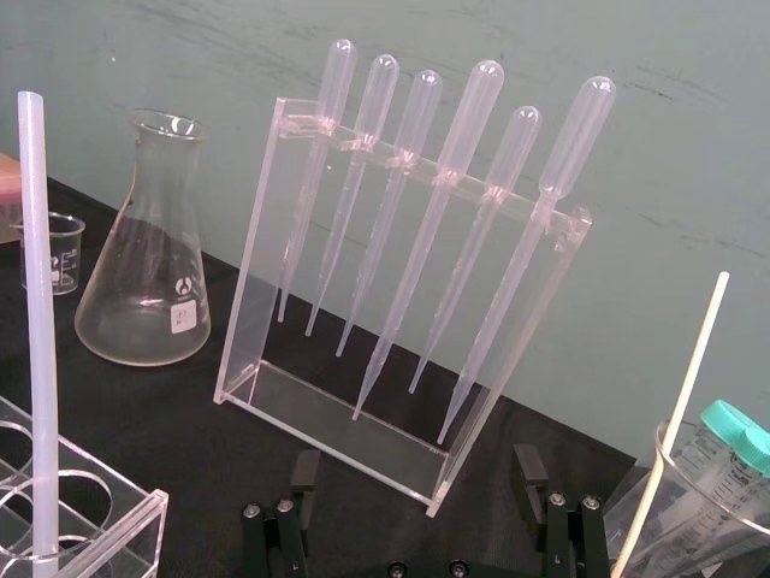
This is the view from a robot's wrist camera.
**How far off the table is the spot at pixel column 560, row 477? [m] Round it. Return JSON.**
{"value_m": 0.00}

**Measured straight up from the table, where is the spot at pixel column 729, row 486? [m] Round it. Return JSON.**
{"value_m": 0.09}

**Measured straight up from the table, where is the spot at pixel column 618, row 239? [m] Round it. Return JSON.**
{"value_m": 0.12}

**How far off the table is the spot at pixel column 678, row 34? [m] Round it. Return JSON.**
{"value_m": 0.34}

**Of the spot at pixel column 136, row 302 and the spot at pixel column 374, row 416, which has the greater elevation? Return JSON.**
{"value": "spot at pixel column 136, row 302"}

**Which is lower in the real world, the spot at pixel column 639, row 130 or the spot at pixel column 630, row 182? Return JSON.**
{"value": "spot at pixel column 630, row 182"}

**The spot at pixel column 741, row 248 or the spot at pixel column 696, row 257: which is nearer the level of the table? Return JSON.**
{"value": "spot at pixel column 696, row 257"}

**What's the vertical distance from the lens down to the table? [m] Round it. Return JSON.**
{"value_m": 0.23}

